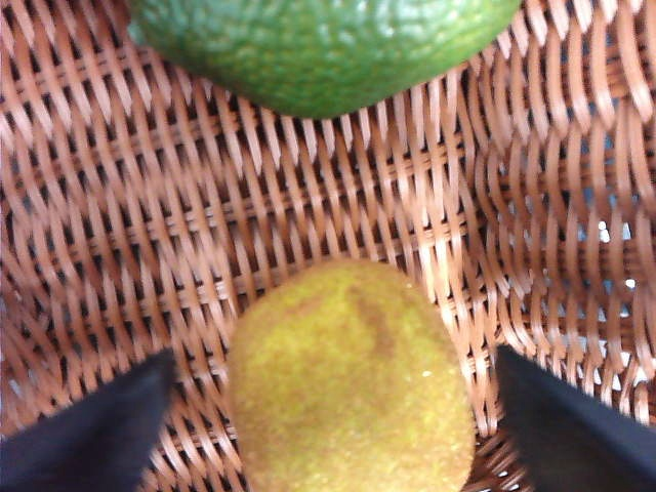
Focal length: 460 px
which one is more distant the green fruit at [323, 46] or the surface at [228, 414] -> The surface at [228, 414] is further.
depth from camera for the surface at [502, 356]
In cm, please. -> Approximately 11.6 centimeters.
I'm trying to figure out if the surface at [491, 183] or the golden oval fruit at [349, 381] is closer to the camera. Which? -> The golden oval fruit at [349, 381] is in front.
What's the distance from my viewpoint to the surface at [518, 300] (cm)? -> Somewhere near 13.8 centimeters.
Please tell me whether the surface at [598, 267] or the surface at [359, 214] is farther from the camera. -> The surface at [359, 214] is more distant.
